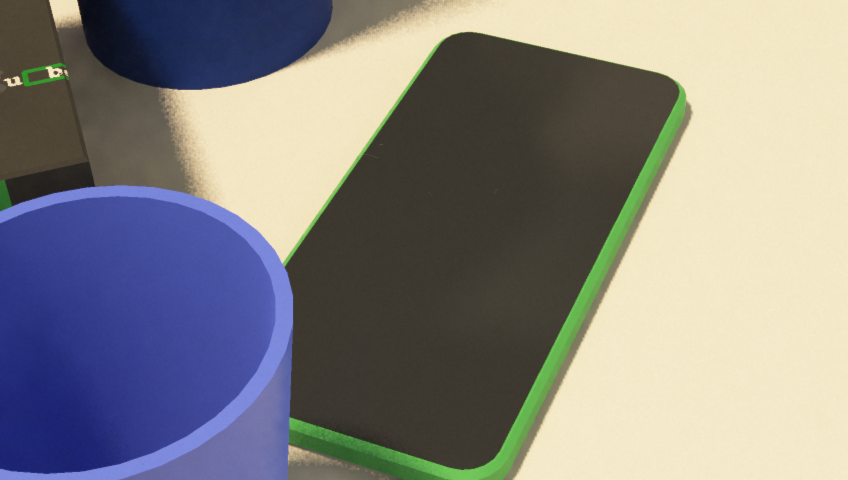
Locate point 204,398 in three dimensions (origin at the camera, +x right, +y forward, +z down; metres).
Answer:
(-0.044, 0.323, 0.032)

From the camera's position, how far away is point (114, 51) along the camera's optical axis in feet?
1.536

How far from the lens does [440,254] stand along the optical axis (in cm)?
40.2

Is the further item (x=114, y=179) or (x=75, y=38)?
(x=75, y=38)

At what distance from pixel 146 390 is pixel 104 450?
0.017 m

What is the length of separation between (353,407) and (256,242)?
0.089m

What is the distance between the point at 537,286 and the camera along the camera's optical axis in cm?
39.3

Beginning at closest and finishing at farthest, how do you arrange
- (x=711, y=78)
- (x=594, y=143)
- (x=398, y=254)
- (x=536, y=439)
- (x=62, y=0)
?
(x=536, y=439), (x=398, y=254), (x=594, y=143), (x=711, y=78), (x=62, y=0)

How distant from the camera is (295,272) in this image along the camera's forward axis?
399 millimetres

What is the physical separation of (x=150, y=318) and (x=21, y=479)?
0.225 ft

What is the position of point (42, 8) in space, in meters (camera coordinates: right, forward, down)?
(-0.082, 0.347, -0.050)

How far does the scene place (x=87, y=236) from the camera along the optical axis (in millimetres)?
302

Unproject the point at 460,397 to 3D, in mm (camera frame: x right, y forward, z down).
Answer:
(8, 367, 36)

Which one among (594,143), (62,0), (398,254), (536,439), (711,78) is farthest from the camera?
(62,0)

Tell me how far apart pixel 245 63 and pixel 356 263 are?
92 millimetres

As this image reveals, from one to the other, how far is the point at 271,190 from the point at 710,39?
140 millimetres

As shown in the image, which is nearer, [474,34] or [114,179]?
[114,179]

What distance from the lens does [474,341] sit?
38.0cm

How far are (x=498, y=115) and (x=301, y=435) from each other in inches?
4.70

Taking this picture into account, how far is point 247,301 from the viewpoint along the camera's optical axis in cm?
29.6

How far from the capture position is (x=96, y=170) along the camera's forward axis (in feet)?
1.454

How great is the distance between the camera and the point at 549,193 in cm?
41.7
